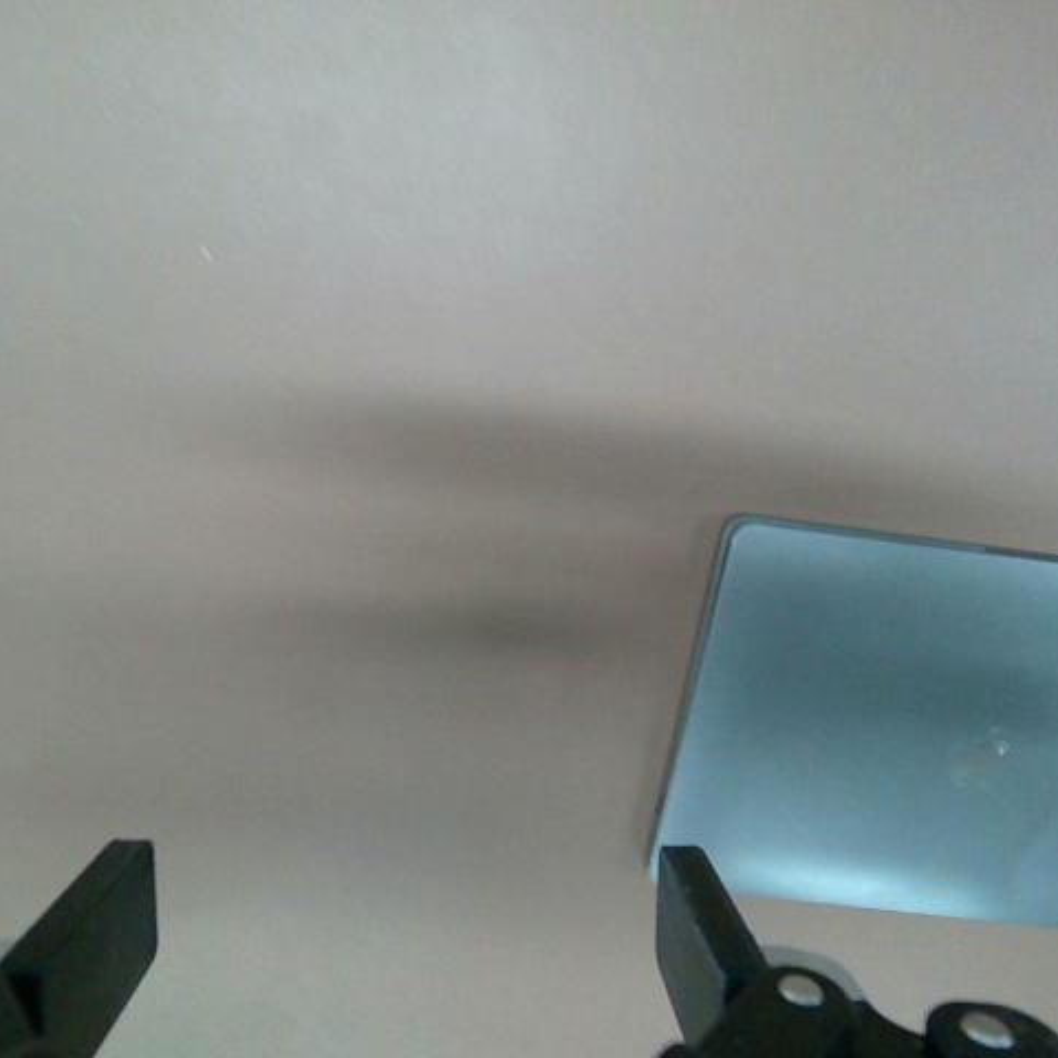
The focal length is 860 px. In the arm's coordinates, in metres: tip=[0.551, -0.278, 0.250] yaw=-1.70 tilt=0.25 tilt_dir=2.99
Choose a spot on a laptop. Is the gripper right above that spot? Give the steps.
Laptop: at (920, 728)
Spot straight below the gripper: (442, 489)
Error right in the picture ≈ 0.247 m
Error up in the picture ≈ -0.134 m
Picture right, in the arm's axes = (cos(yaw), sin(yaw)) = (cos(-1.70), sin(-1.70)) = (-0.129, -0.992)
Picture up, in the arm's axes = (-sin(yaw), cos(yaw)) = (0.992, -0.129)
Move = error right × picture right + error up × picture up = 0.247 × (-0.129, -0.992) + (-0.134) × (0.992, -0.129) = (-0.165, -0.228) m
New position = tip + move = (0.551, -0.278) + (-0.165, -0.228) = (0.386, -0.506) m
Length of the move = √((-0.165)² + (-0.228)²) = 0.281 m
Lined up (within 0.02 m)? 0.281 ≥ 0.02, so no
